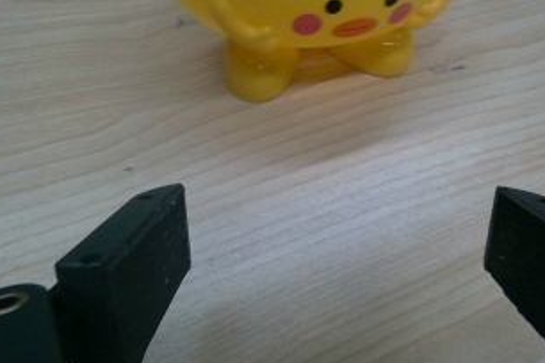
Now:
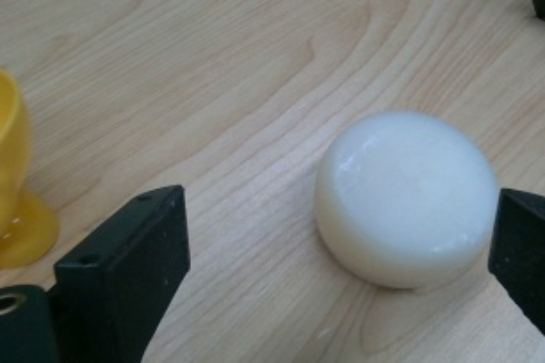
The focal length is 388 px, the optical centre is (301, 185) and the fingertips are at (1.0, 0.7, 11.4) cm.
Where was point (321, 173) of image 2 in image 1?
out of view
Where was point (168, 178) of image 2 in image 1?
[495, 58]
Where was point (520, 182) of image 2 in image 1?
out of view
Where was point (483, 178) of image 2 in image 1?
out of view
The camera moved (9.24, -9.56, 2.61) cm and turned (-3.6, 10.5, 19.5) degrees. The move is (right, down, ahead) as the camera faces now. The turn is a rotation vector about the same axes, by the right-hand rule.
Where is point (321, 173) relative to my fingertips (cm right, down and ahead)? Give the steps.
Match in image 1: out of view, so can't triangulate
Estimated depth ≈ 14.1 cm
Right of the camera = (x - centre x) * depth / focal length = (321 - 301) * 14.1 / 388 = 0.7 cm
Down from the camera = (y - centre y) * depth / focal length = (173 - 185) * 14.1 / 388 = -0.4 cm
Offset = (right, down, depth) - fingertips = (0.7, -0.4, 14.1) - (1.0, 0.7, 11.4) = (-0.3, -1.1, 2.7) cm
If I closed now, would that point be between the fingertips? no
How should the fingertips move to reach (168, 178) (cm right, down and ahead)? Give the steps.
Match in image 1: (495, 58)
Lens distortion: small
Corrected for the turn = (495, 58) rotated by (3.6, -10.5, -19.5) degrees = (364, -5)
Parallax in x = 364 - 168 = 196 px
Pixels from centre = 364 - 301 = 63 px
Depth = (focal length * move right - pixels from centre * move ahead) / parallax = (388 * 9.24 - 63 * 2.61) / 196 = (3585.12 - 164.43) / 196 = 3420.69 / 196 = 17.5 cm
Right of the camera = (x - centre x) * depth / focal length = (168 - 301) * 17.5 / 388 = -6.0 cm
Down from the camera = (y - centre y) * depth / focal length = (178 - 185) * 17.5 / 388 = -0.3 cm
Offset = (right, down, depth) - fingertips = (-6.0, -0.3, 17.5) - (1.0, 0.7, 11.4) = (-7.0, -1.0, 6.1) cm
If I closed now, would that point be between the fingertips? no
